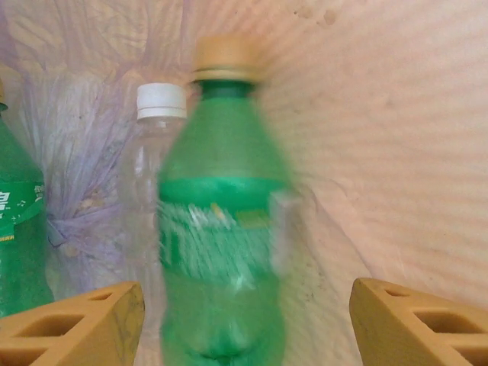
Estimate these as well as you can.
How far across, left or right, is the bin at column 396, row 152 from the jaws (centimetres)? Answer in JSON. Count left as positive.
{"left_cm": -4.5}
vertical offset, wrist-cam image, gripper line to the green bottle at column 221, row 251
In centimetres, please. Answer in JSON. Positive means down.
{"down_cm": -0.6}
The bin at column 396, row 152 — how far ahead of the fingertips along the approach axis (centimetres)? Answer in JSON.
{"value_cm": 1.6}
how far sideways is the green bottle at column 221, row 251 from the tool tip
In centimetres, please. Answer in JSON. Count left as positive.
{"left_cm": 0.9}
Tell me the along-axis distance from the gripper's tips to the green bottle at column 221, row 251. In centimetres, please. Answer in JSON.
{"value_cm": 1.3}
